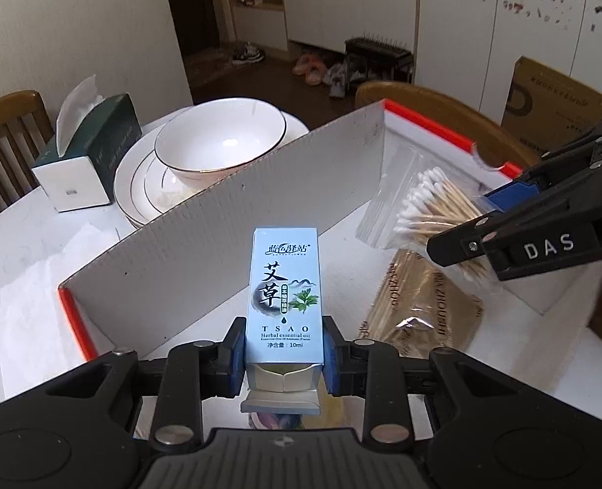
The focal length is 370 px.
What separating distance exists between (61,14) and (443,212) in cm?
109.9

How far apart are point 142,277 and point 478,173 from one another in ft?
0.799

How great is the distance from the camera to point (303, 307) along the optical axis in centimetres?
14.2

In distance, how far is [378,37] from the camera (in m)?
1.785

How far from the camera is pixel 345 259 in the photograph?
31.2cm

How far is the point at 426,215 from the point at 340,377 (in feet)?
0.434

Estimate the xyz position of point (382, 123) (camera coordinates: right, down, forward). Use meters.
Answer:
(0.070, -0.102, 0.295)

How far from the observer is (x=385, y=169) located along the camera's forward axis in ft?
1.090

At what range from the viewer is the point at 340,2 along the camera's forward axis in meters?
1.786

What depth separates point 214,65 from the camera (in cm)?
247.4

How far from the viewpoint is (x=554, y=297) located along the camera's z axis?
241 mm

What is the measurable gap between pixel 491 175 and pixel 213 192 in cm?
19.3

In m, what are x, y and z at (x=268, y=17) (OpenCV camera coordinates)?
(-0.214, -1.630, 2.282)

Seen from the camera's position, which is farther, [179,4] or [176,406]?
[179,4]

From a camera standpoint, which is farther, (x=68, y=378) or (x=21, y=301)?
(x=21, y=301)

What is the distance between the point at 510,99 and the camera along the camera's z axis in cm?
131.8

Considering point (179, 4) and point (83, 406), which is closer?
point (83, 406)
